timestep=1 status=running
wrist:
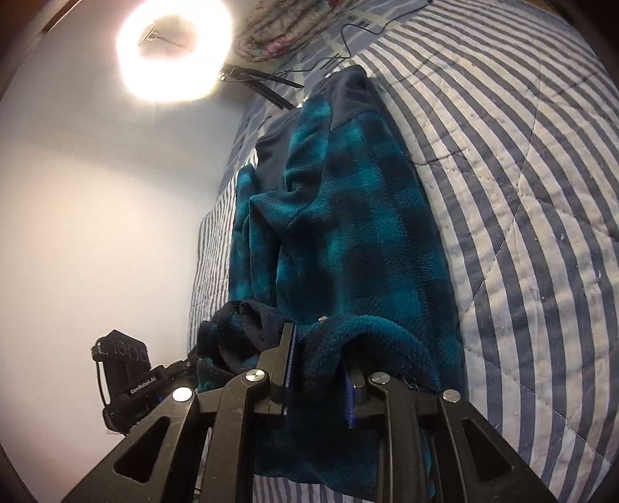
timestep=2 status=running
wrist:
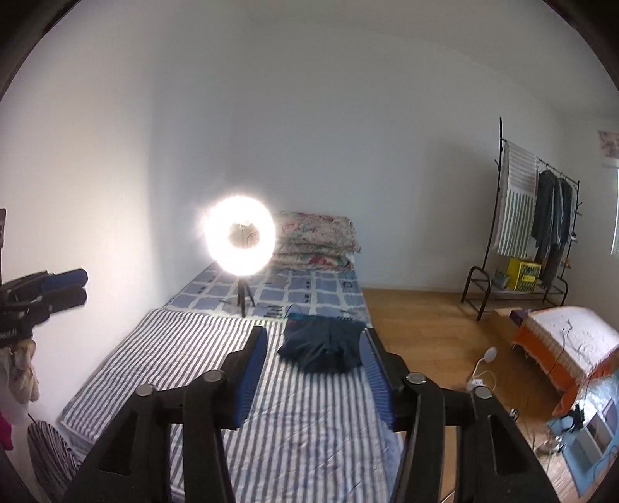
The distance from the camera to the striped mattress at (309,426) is 51.5cm.
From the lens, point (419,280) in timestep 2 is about 207.0cm away.
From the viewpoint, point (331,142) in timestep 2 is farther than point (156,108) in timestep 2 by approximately 99.7cm.
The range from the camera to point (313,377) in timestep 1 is 9.2cm.
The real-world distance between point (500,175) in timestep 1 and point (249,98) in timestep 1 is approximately 131.5cm.
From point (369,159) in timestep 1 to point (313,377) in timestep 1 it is 16.2cm.
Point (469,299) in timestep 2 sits 189.0cm from the camera.
